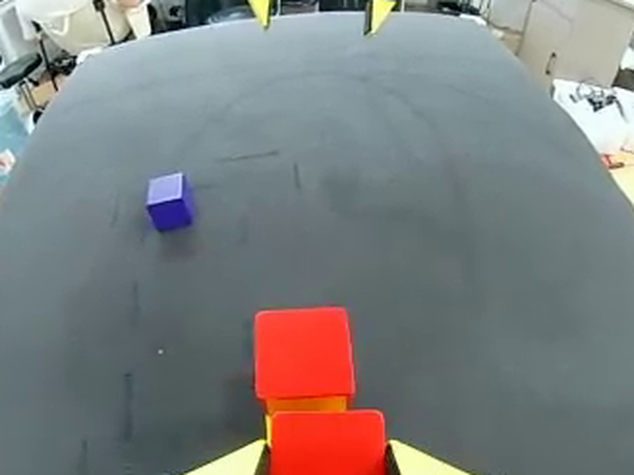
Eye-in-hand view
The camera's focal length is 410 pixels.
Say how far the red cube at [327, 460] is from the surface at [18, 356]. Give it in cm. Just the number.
28
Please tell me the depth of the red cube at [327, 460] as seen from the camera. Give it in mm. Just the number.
93
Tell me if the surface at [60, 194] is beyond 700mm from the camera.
no
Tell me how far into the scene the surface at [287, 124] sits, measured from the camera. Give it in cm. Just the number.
40
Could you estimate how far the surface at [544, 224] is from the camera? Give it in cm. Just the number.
31
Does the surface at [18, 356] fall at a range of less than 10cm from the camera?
no
